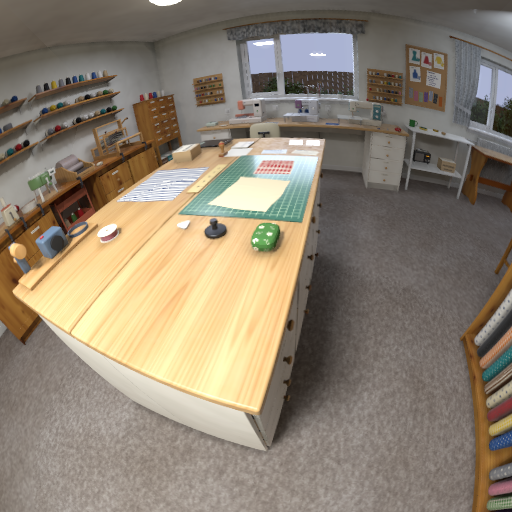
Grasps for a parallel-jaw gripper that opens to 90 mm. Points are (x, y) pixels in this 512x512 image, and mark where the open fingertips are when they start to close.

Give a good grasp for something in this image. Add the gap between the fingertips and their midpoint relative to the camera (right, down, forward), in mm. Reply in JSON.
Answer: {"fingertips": [[250, 237], [283, 244]], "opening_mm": 84, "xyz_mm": [24, -34, 570]}

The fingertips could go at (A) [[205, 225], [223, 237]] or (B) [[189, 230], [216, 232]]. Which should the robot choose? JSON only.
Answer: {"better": "A", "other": "slips"}

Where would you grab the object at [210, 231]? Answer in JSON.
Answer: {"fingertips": [[200, 233], [230, 227]]}

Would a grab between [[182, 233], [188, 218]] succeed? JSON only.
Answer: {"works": true}

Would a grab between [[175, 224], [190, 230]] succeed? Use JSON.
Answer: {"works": true}

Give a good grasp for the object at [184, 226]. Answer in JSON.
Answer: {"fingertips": [[177, 222], [193, 229]]}

